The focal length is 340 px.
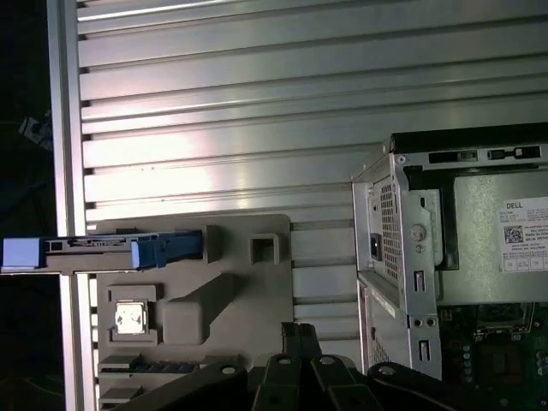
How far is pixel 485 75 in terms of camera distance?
0.35 meters

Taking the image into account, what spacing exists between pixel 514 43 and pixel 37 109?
1.48m

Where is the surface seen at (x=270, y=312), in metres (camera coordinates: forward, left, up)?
(0.361, 0.004, -0.109)

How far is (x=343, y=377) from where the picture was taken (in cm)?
9.8

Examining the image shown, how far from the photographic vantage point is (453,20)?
0.36 meters

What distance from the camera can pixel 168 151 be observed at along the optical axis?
15.02 inches

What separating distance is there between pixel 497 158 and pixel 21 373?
5.449 ft

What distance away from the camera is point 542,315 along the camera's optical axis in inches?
12.77

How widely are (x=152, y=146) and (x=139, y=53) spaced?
110mm

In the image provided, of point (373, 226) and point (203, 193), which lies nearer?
point (373, 226)

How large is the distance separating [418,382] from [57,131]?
442 millimetres

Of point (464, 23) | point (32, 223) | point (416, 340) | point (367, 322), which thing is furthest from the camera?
point (32, 223)

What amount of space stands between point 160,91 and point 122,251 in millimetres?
233

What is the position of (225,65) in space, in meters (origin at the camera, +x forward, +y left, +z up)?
(0.378, 0.054, 0.162)

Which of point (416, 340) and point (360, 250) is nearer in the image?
point (416, 340)

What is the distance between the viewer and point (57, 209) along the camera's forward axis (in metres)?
0.39

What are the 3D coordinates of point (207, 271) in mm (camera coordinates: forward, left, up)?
(367, 72, -67)

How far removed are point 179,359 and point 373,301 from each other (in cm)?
22.2

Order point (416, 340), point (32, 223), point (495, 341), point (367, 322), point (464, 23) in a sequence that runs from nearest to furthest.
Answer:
point (416, 340) < point (367, 322) < point (495, 341) < point (464, 23) < point (32, 223)

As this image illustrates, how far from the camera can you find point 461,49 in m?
0.36

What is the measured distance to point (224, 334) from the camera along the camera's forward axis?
0.36 m

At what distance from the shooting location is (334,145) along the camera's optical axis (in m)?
0.36

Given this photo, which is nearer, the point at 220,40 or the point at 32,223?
the point at 220,40
